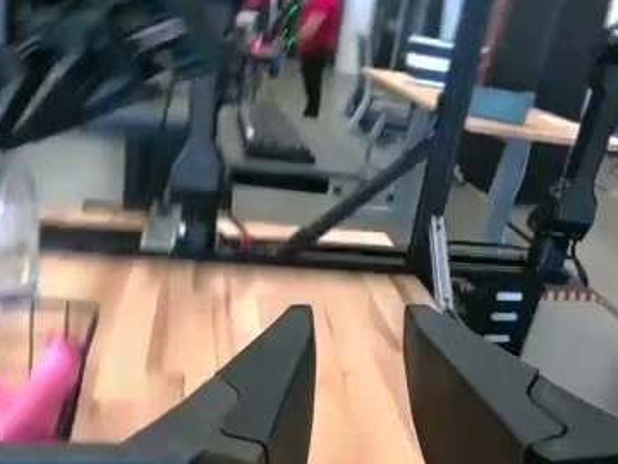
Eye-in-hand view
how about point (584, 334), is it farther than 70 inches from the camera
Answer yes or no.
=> yes
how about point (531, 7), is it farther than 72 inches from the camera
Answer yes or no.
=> yes
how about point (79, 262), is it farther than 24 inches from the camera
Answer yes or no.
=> yes
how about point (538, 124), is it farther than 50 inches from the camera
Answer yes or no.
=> yes
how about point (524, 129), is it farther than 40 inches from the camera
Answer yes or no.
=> yes
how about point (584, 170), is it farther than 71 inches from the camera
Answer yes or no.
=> no
